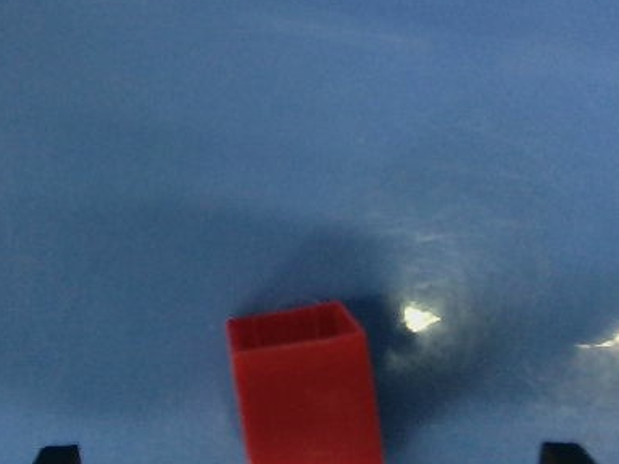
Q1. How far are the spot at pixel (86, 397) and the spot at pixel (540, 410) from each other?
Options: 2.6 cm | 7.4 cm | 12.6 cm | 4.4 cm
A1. 12.6 cm

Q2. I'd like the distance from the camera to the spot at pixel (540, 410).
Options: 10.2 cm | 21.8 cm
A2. 21.8 cm

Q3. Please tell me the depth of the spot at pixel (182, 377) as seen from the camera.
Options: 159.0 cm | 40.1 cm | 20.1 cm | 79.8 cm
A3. 20.1 cm

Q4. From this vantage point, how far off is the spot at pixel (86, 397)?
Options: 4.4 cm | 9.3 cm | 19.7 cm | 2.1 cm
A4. 19.7 cm

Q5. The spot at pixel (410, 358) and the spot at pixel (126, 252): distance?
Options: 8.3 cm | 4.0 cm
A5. 8.3 cm

